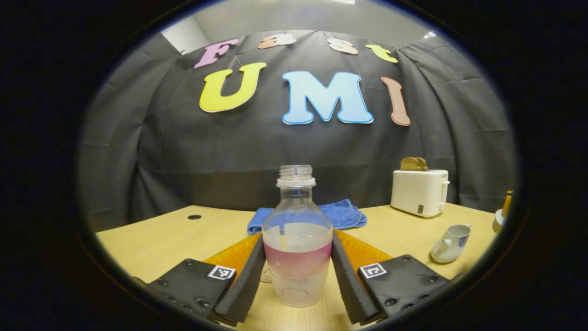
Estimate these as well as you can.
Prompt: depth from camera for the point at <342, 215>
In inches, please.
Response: Around 16.8 inches

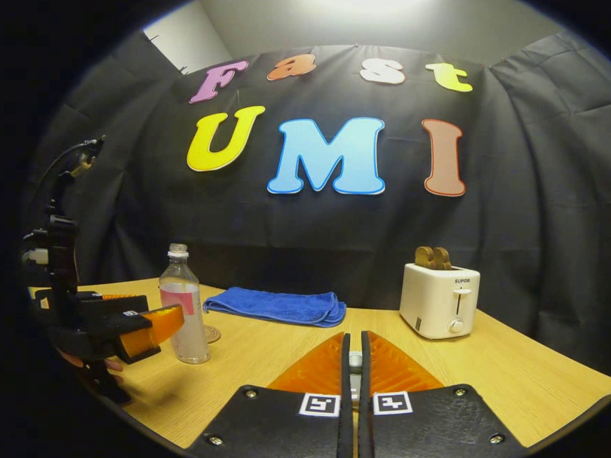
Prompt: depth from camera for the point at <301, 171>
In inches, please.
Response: Around 25.7 inches

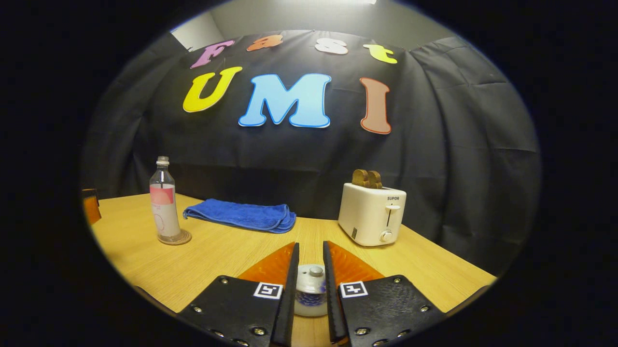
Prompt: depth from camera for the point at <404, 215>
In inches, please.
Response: Around 21.0 inches

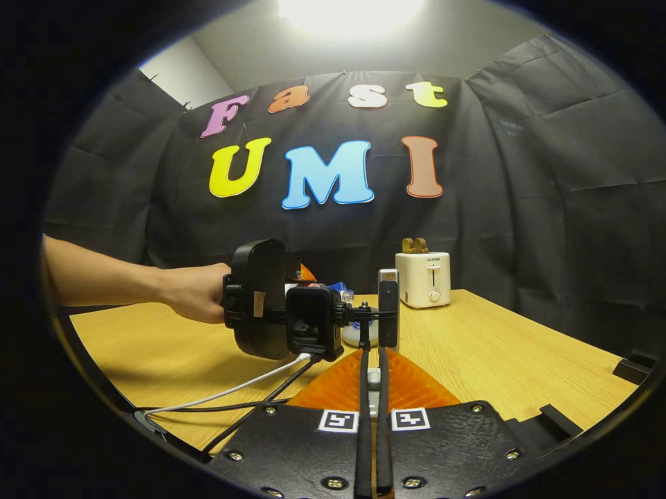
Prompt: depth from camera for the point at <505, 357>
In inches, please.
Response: Around 7.5 inches

